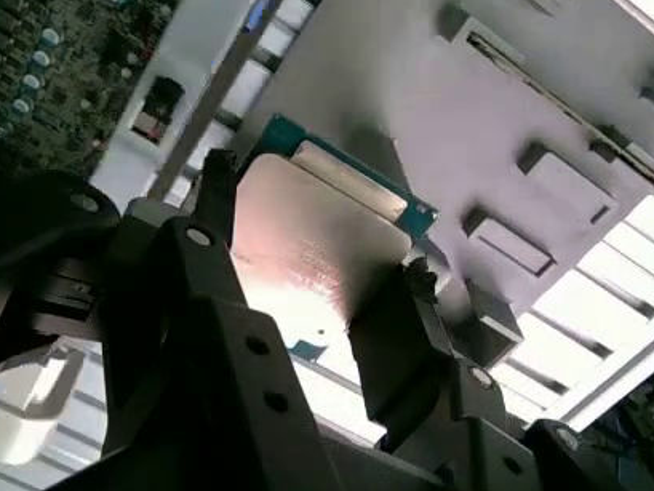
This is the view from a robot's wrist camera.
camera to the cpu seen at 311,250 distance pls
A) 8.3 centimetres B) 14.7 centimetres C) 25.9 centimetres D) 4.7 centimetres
B)
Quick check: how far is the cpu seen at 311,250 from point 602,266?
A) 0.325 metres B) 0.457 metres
A)
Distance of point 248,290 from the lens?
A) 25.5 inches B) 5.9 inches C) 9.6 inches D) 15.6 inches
B)
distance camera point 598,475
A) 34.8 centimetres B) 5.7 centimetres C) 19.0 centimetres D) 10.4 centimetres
D)
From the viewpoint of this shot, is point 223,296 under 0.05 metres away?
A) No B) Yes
A)
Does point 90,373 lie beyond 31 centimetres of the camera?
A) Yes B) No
A)
